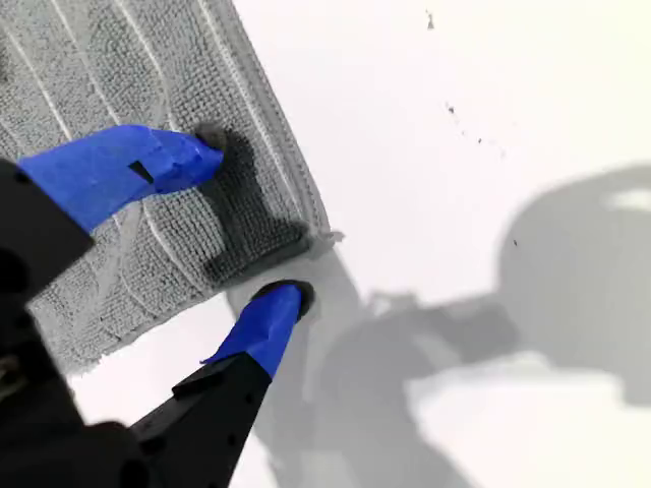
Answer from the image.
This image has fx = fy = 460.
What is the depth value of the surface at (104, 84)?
16.9 cm
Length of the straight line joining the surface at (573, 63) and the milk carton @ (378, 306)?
No milk carton visible
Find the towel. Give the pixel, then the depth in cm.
(101, 82), 16.9 cm
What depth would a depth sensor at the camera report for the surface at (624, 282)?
11.5 cm
